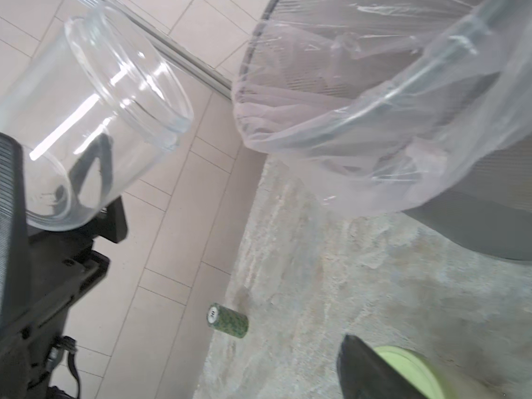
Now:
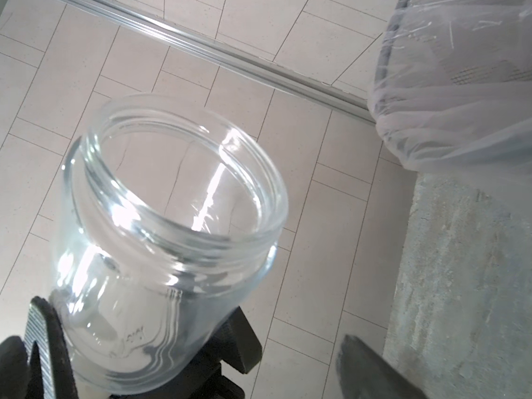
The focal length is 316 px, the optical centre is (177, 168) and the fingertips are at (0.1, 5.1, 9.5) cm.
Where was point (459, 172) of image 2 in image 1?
[277, 152]
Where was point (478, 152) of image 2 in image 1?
[282, 139]
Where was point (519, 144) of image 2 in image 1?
[301, 137]
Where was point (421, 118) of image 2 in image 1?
[262, 110]
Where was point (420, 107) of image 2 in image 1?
[263, 101]
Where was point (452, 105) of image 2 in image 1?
[282, 104]
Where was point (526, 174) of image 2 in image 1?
[306, 157]
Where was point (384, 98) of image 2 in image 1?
[243, 90]
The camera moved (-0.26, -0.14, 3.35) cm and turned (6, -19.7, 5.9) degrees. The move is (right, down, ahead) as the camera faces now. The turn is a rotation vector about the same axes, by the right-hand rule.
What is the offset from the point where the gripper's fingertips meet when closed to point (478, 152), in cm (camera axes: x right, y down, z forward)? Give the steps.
In image 1: (282, 139)
Lens distortion: small
Corrected for the turn = (282, 139) rotated by (-6, 19.7, -5.9) degrees = (420, 151)
Parallax in x = 420 - 478 = -58 px
Pixels from centre = 420 - 177 = 243 px
Depth = (focal length × move right - pixels from centre × move ahead) / parallax = (316 × (-0.26) - 243 × 3.35) / (-58) = (-82.16 - 814.05) / (-58) = -896.21 / (-58) = 15.5 cm
Right of the camera = (x - centre x) × depth / focal length = (478 - 177) × 15.5 / 316 = 14.8 cm
Down from the camera = (y - centre y) × depth / focal length = (152 - 168) × 15.5 / 316 = -0.8 cm
From the fingertips = (right, down, depth) - fingertips = (14.8, -0.8, 15.5) - (0.1, 5.1, 9.5) = (14.7, -5.9, 6.0) cm
Would closing now pinch that exact spot? no
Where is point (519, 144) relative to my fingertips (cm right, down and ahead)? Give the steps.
In image 1: (301, 137)
Lens distortion: small
Corrected for the turn = (301, 137) rotated by (-6, 19.7, -5.9) degrees = (448, 145)
Parallax in x = 448 - 519 = -71 px
Pixels from centre = 448 - 177 = 271 px
Depth = (focal length × move right - pixels from centre × move ahead) / parallax = (316 × (-0.26) - 271 × 3.35) / (-71) = (-82.16 - 907.85) / (-71) = -990.01 / (-71) = 13.9 cm
Right of the camera = (x - centre x) × depth / focal length = (519 - 177) × 13.9 / 316 = 15.0 cm
Down from the camera = (y - centre y) × depth / focal length = (144 - 168) × 13.9 / 316 = -1.1 cm
From the fingertips = (right, down, depth) - fingertips = (15.0, -1.1, 13.9) - (0.1, 5.1, 9.5) = (14.9, -6.2, 4.4) cm
Would closing now pinch that exact spot? no
